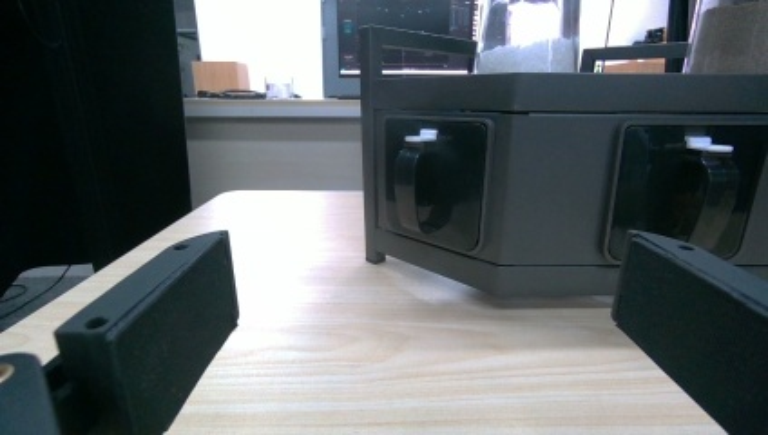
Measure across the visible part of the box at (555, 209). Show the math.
True size ≈ 14.6 cm
Edge pixels: (545, 296), (573, 73)
Size in the image = √((573 - 545)² + (296 - 73)²) = 225 px
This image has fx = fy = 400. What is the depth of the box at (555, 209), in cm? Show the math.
Depth = focal length · true size / size in the image = 400 · 14.6 / 225 = 26.0 cm
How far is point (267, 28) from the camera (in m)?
3.664
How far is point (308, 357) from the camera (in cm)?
22.8
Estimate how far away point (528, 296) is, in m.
0.271
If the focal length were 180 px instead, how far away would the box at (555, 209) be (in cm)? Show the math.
Depth = focal length · true size / size in the image = 180 · 14.6 / 225 = 11.7 cm
